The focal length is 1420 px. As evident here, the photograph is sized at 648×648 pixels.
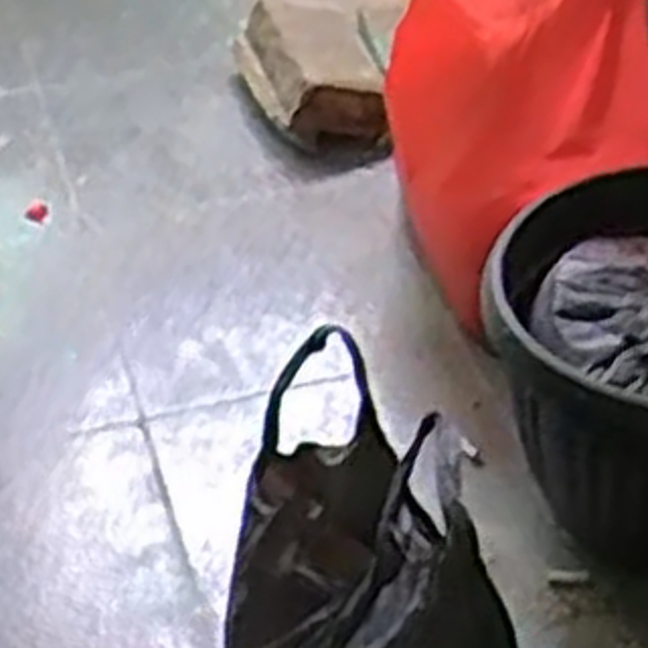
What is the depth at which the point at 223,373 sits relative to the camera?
1329mm

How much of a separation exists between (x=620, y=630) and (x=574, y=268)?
0.923 feet

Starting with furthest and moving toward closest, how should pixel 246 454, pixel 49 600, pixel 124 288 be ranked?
pixel 124 288 → pixel 246 454 → pixel 49 600

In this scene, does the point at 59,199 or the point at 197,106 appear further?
the point at 197,106

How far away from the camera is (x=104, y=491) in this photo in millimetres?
1221

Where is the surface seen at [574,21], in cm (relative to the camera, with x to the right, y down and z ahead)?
(19.4, -23.5, 113.4)

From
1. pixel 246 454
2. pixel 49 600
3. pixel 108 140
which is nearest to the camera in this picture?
pixel 49 600

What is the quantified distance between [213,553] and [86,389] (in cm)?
26.7

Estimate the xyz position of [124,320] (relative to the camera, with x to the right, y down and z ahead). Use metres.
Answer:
(-0.203, -0.003, 1.435)

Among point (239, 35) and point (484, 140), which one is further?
point (239, 35)

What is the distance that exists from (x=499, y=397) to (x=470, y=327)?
0.076 metres

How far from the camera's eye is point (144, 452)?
1.265 m

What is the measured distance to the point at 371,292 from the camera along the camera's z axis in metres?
1.470

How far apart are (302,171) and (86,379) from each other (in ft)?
1.278

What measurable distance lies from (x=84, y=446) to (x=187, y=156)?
49.8cm

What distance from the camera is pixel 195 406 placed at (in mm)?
1296

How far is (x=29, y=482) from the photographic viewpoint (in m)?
1.224

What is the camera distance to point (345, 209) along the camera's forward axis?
154.2cm

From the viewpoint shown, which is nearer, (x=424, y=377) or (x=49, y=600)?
(x=49, y=600)

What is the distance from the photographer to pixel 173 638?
107.0 centimetres

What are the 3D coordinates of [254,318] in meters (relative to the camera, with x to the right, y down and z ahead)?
(-0.069, -0.005, 1.394)

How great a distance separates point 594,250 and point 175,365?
0.438 meters

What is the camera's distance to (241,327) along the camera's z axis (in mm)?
1386
